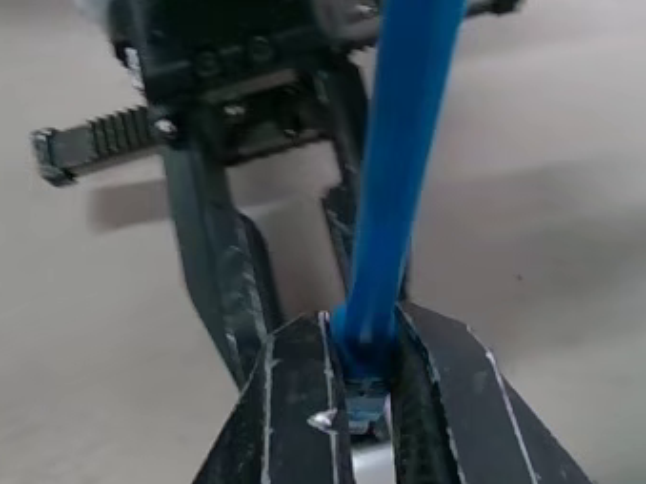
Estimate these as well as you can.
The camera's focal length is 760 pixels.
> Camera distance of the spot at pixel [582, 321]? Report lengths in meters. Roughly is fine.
0.17 m
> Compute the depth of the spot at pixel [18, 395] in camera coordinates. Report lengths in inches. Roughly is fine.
6 in
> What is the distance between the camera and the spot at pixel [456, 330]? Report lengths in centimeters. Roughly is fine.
9 cm
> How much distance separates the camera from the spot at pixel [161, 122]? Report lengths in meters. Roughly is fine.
0.15 m
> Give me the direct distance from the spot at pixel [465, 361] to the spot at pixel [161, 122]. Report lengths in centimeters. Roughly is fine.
9 cm
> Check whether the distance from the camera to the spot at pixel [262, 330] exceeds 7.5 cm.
yes
